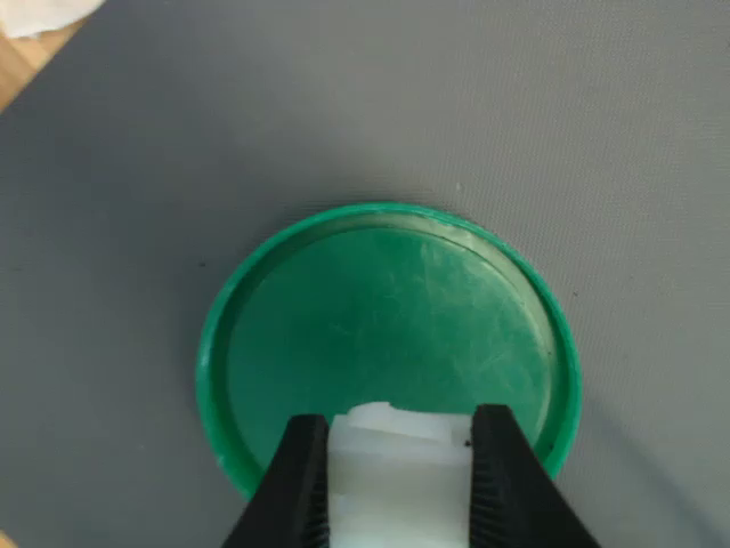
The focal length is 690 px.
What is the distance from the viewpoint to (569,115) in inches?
6.57

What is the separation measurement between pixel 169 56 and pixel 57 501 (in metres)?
0.13

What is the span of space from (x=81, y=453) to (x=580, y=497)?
0.14m

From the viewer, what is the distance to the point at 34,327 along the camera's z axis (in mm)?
187

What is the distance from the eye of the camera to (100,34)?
0.17 meters

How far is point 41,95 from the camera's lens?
174 millimetres

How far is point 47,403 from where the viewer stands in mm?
191

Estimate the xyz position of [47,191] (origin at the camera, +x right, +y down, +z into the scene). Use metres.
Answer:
(-0.081, -0.021, 0.179)

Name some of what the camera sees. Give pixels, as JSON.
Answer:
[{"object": "white terminal", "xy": [394, 475]}]

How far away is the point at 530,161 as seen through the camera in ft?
0.56

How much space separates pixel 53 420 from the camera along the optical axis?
19.2cm

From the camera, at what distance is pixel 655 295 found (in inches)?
6.85

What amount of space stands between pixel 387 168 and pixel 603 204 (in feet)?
0.17

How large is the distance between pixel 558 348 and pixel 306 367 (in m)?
0.06

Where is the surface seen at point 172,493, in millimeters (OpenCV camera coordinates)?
(-54, 62, 195)
